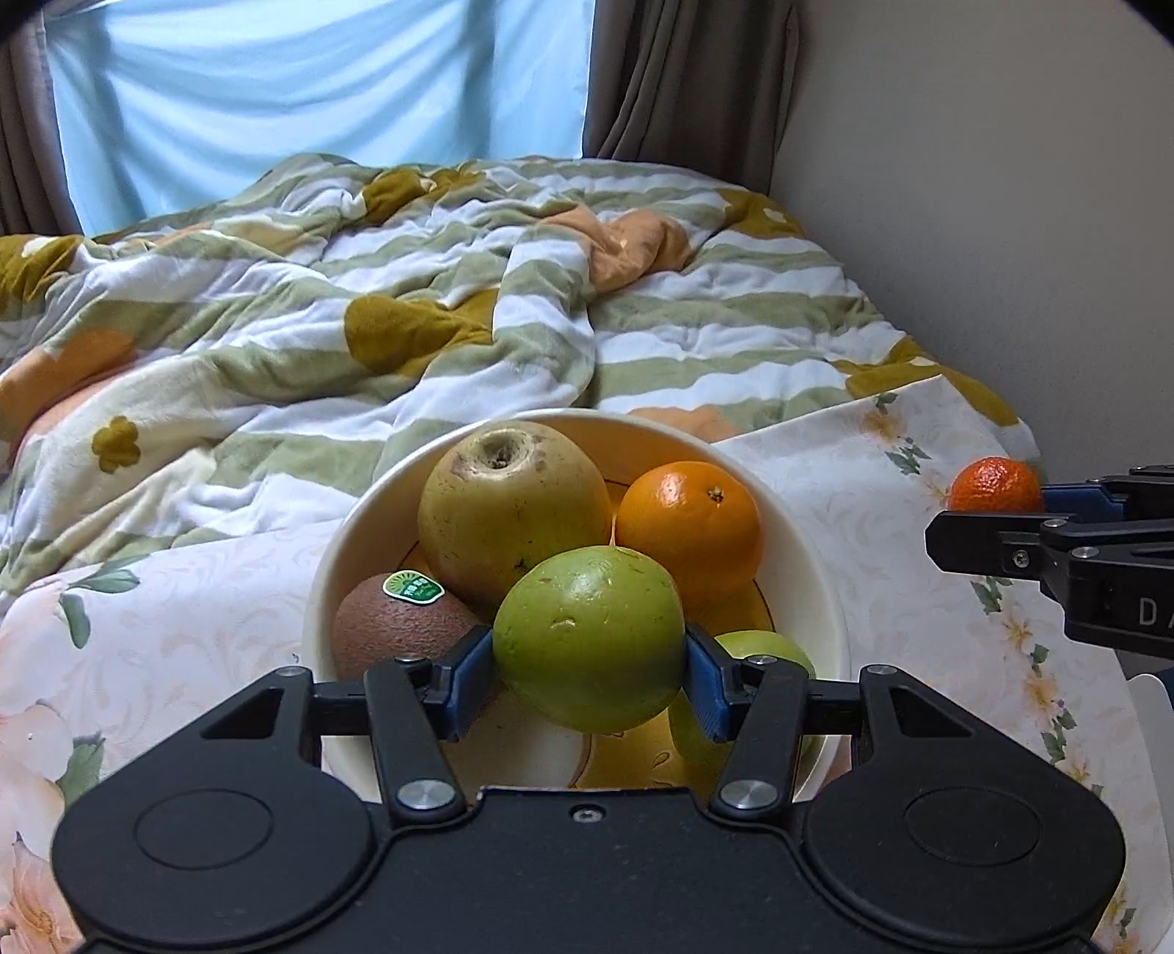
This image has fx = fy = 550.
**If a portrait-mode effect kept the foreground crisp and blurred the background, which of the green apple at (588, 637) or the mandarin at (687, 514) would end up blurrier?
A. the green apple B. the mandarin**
B. the mandarin

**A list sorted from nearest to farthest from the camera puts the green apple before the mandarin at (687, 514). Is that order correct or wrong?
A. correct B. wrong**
A. correct

